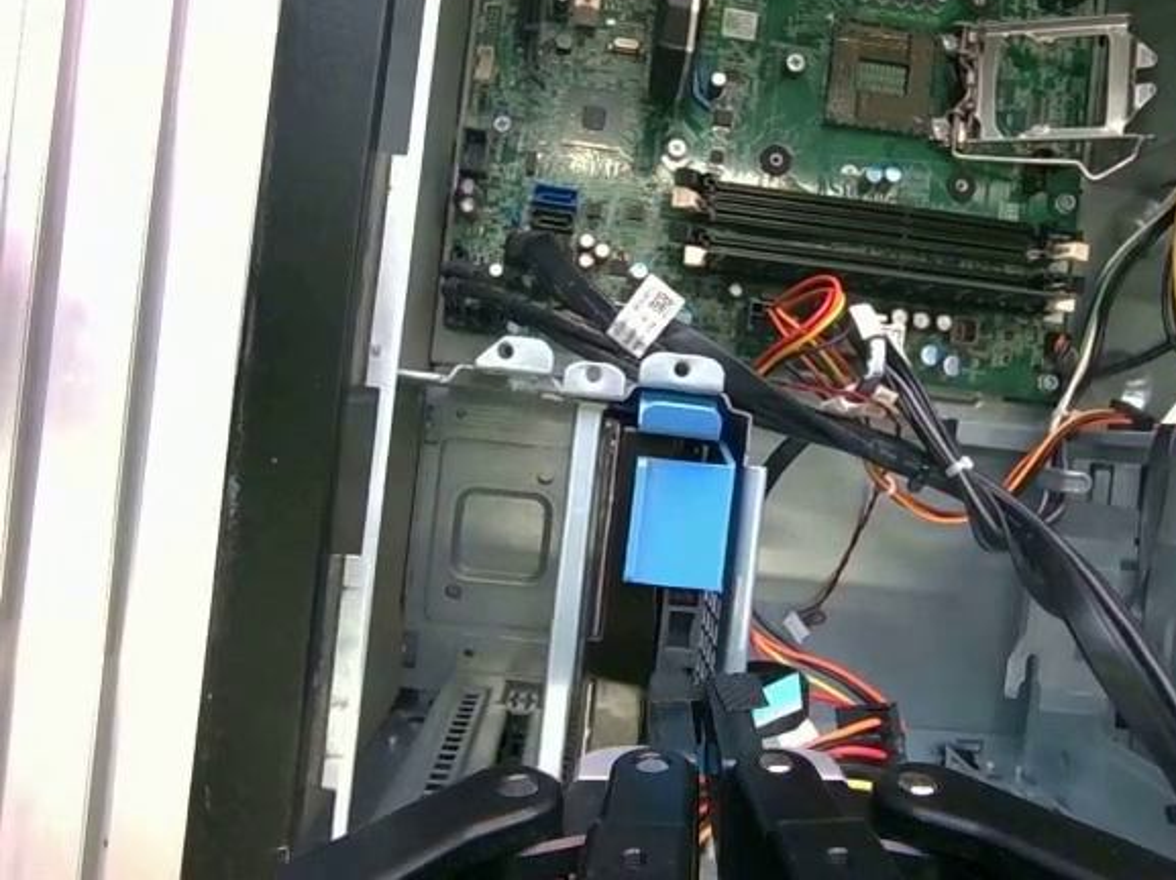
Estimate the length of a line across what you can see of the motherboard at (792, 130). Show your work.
Physical size ≈ 23.4 cm
Opposite edges: (466, 105), (1070, 152)
Size in pixels = √((1070 − 466)² + (152 − 105)²) = 606 px
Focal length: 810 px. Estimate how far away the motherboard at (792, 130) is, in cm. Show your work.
Depth = focal length × physical size / size in pixels = 810 × 23.4 / 606 = 31.3 cm
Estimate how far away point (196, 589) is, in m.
0.314
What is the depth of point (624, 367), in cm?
24.4
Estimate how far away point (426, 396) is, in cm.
31.5
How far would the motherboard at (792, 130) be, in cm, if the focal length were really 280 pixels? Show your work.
Depth = focal length × physical size / size in pixels = 280 × 23.4 / 606 = 10.8 cm
